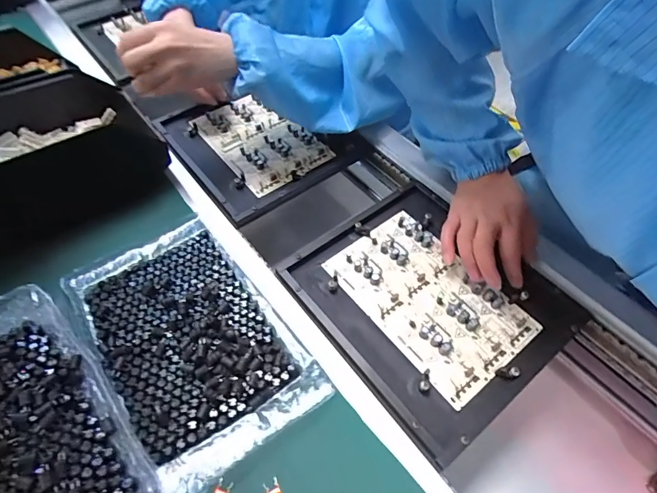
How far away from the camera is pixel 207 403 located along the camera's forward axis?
0.36 metres

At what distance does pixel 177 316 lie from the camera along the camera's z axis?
41.5 cm

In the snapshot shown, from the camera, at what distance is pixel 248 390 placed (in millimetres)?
371

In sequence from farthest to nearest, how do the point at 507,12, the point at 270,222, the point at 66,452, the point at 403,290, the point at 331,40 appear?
the point at 270,222
the point at 331,40
the point at 403,290
the point at 66,452
the point at 507,12

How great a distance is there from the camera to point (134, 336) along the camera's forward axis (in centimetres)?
40.0

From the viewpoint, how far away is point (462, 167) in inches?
19.24

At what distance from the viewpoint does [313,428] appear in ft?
1.17

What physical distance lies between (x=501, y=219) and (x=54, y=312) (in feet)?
1.54

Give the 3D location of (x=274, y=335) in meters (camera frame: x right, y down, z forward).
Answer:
(-0.054, 0.090, 0.405)

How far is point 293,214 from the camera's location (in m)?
0.66

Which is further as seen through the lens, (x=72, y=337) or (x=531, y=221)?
(x=531, y=221)

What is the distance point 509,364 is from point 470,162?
9.06 inches

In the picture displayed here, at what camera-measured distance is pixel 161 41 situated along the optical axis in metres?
0.41

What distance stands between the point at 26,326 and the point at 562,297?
0.55m

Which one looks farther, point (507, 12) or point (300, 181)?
point (300, 181)

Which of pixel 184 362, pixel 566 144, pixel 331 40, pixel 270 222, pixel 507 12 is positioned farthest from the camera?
pixel 270 222

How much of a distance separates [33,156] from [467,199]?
0.48 metres

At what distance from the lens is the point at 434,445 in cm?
35.7

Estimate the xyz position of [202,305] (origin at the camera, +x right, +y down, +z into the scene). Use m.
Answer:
(-0.134, 0.062, 0.425)

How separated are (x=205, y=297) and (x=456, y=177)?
334 millimetres

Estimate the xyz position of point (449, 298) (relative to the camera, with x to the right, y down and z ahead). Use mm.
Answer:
(134, 58, 447)

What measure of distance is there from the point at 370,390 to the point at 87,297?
0.32 m

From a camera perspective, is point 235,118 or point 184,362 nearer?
point 184,362
